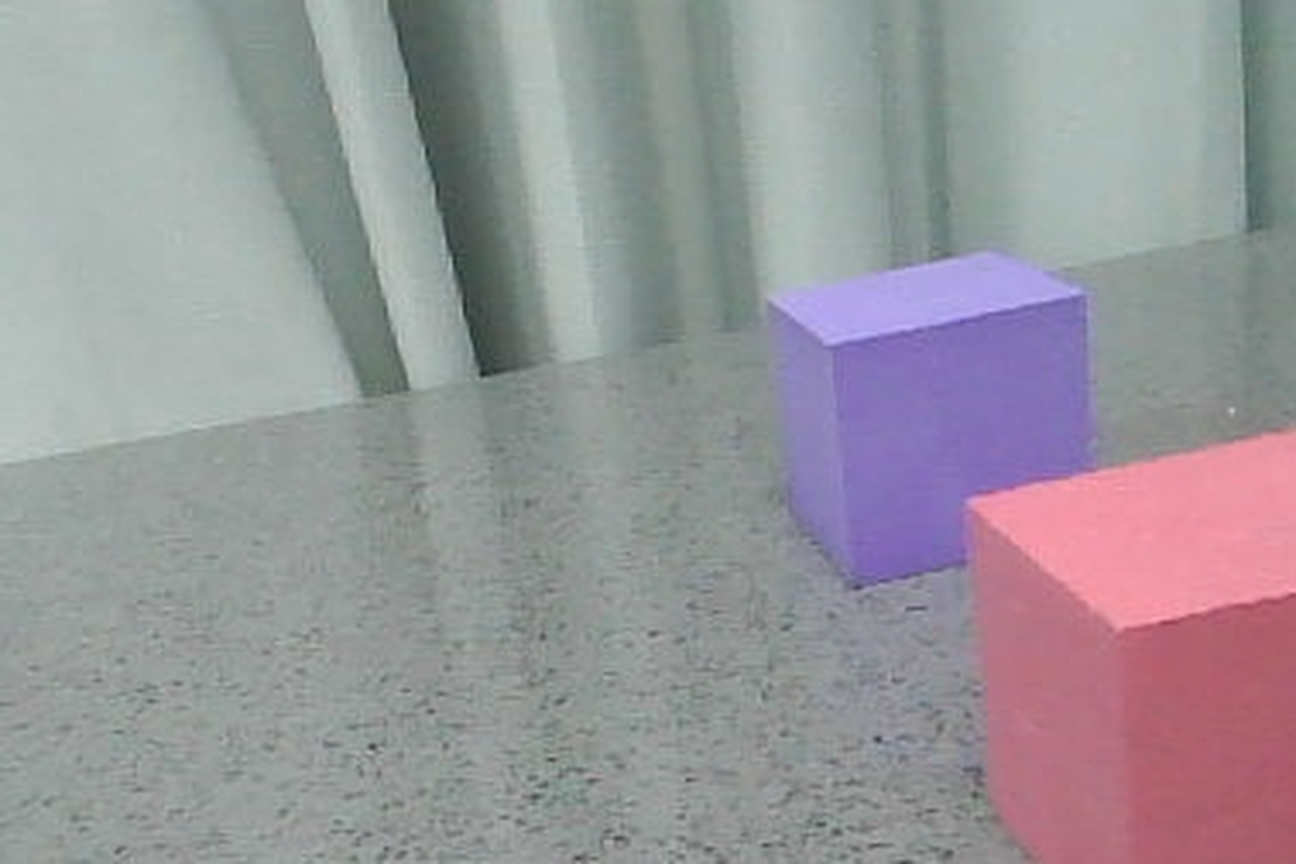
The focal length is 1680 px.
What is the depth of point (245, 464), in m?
0.58
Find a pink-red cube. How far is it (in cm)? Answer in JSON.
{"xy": [1256, 649], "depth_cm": 22.6}
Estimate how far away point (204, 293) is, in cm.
61.6
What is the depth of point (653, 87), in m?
0.64
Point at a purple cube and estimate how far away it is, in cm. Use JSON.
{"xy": [934, 382], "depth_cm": 38.0}
